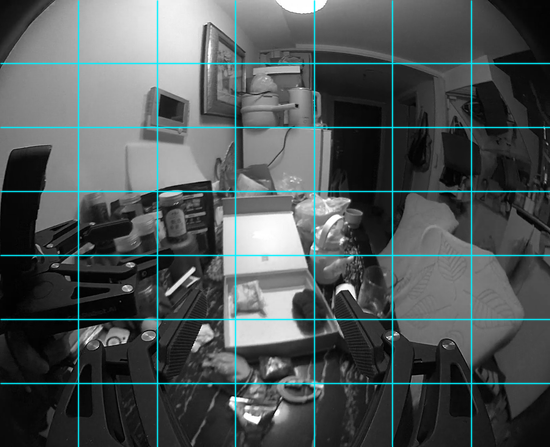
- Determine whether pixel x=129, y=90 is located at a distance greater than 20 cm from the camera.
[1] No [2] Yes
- [2] Yes
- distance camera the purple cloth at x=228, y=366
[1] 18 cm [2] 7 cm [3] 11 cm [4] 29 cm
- [4] 29 cm
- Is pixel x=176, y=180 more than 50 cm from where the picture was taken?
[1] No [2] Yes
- [2] Yes
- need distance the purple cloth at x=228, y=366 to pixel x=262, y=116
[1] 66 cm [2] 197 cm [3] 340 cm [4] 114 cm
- [4] 114 cm
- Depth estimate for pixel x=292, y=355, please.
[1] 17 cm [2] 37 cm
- [2] 37 cm
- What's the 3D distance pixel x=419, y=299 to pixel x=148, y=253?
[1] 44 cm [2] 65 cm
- [2] 65 cm
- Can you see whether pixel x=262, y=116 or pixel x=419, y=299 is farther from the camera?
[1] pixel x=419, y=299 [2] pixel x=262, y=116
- [2] pixel x=262, y=116
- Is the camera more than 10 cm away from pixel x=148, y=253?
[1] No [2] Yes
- [2] Yes
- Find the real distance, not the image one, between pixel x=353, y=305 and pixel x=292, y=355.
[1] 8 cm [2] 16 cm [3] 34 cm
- [3] 34 cm
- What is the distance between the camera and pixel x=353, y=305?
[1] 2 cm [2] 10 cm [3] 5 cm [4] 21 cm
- [2] 10 cm
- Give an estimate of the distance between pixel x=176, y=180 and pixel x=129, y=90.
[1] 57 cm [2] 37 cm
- [2] 37 cm
